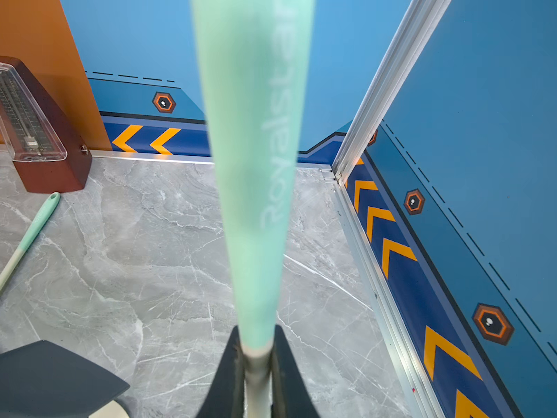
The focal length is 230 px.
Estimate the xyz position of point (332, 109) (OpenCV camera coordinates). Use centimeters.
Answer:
(12.4, -21.9, 56.2)

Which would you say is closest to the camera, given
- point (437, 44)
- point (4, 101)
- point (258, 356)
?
point (258, 356)

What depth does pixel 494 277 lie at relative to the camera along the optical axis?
339 millimetres

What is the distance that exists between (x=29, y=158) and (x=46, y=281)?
0.202 meters

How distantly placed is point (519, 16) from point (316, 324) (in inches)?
18.45

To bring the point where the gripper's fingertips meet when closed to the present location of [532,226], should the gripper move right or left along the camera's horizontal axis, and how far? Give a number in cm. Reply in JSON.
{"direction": "right", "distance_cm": 30.4}

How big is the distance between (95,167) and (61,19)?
0.241 meters

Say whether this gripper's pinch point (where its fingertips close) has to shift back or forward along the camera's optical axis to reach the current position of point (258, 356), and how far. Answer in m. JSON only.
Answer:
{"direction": "back", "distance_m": 0.019}

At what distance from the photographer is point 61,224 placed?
37.6cm

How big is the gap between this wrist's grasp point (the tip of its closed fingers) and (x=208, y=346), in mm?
284

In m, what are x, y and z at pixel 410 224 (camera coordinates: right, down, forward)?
(0.247, 0.026, 0.470)

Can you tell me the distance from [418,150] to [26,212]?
0.714m

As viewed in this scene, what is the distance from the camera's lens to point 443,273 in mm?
407

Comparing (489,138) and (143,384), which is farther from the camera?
(489,138)

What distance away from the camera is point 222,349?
13.05 inches

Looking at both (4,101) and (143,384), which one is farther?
(4,101)

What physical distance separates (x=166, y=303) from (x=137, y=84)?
391mm

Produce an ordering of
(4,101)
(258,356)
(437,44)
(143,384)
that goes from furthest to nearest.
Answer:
(437,44) > (4,101) > (143,384) > (258,356)

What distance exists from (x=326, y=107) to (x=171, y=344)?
0.532m

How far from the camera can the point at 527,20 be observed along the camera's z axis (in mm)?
309

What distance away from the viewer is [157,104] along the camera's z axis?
47.2 centimetres

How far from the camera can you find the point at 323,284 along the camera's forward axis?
431mm

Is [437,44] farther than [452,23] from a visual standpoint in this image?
Yes

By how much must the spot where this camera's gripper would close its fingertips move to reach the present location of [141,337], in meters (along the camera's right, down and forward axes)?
(-0.184, 0.118, 0.218)

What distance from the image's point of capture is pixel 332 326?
39.0cm

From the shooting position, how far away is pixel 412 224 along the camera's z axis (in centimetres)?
46.6

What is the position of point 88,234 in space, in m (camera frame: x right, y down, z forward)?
(-0.331, 0.042, 0.377)
